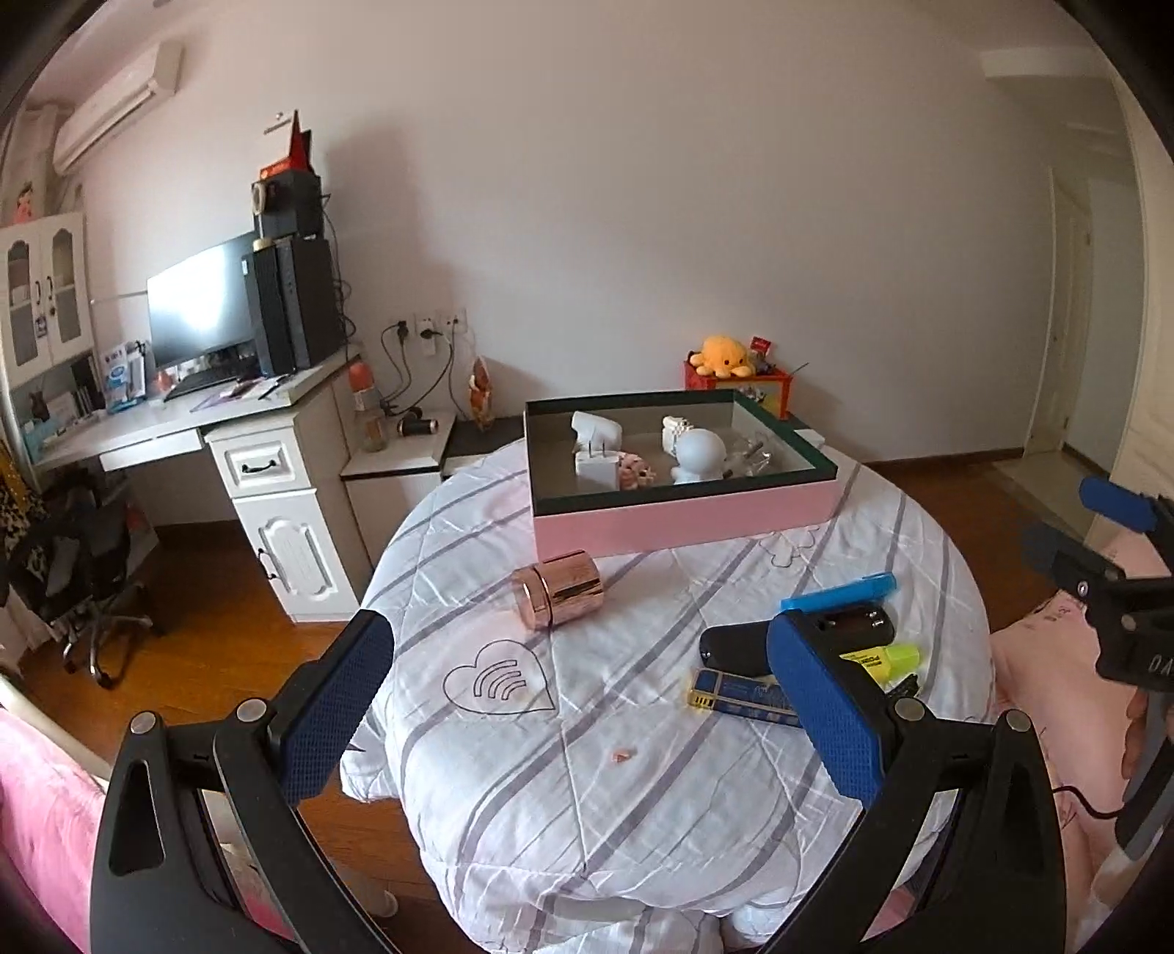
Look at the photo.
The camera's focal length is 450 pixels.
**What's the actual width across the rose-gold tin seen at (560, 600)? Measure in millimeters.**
Roughly 58 mm.

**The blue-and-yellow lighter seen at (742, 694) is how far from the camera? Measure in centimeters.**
It's roughly 22.8 cm from the lens.

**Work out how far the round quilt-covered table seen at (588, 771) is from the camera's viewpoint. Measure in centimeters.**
Around 20.2 cm.

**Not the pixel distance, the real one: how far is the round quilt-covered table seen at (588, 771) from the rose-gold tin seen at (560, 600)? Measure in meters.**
0.114 m or so.

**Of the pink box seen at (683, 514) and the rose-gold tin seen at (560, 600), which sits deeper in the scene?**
The pink box is more distant.

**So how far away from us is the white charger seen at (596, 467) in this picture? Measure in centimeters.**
40.6 cm or so.

